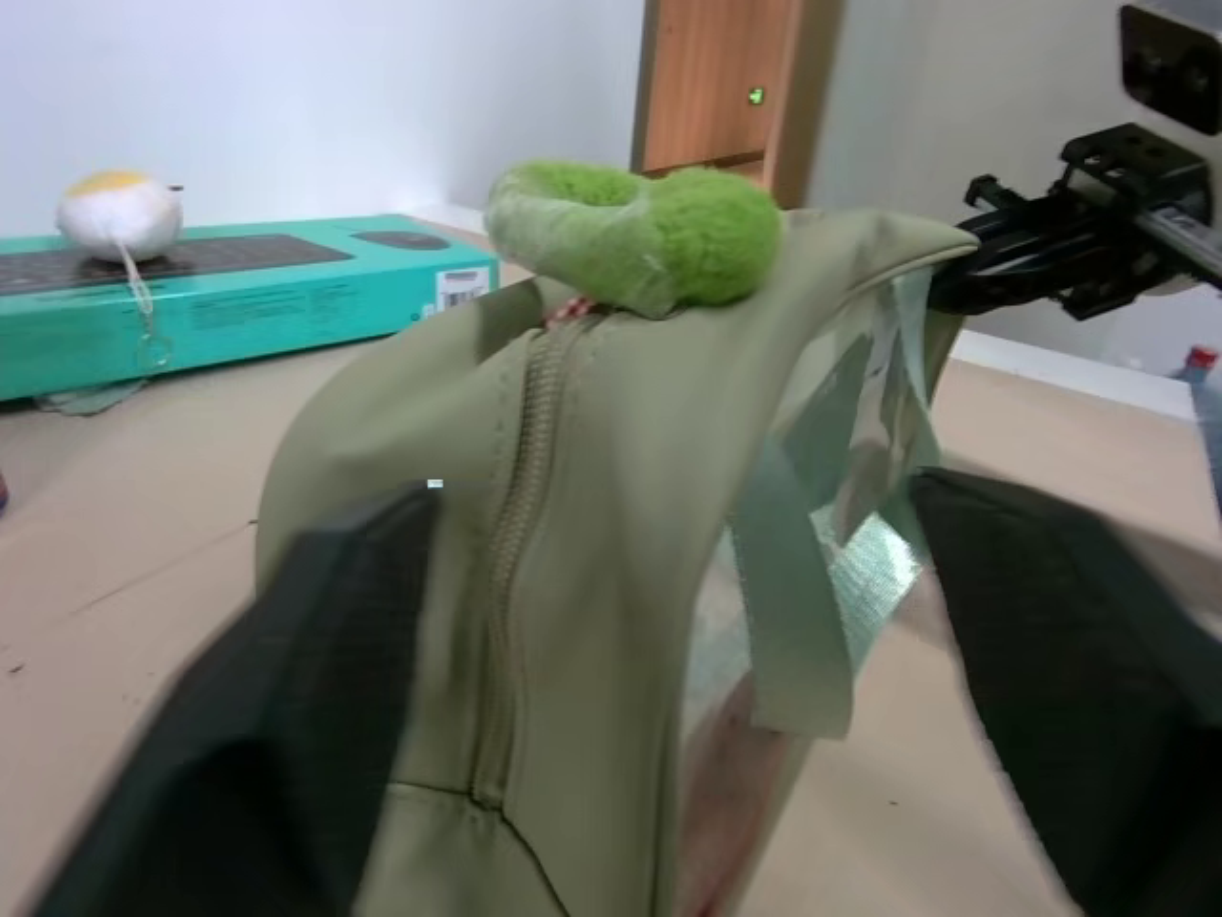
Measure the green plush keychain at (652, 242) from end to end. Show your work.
Physical span ≈ 5.0 cm
Endpoints: (490, 235), (778, 248)
Span in the image = √((778 - 490)² + (248 - 235)²) = 288 px
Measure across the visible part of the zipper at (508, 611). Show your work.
Physical span ≈ 7.9 cm
Endpoints: (471, 794), (567, 322)
Span in the image = √((567 - 471)² + (794 - 322)²) = 482 px
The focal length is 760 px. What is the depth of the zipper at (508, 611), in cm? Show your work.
Depth = focal length · physical span / span in the image = 760 · 7.9 / 482 = 12.5 cm
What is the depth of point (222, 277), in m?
0.436
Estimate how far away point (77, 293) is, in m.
0.385
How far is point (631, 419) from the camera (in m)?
0.105
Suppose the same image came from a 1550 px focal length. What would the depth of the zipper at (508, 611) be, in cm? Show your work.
Depth = focal length · physical span / span in the image = 1550 · 7.9 / 482 = 25.4 cm
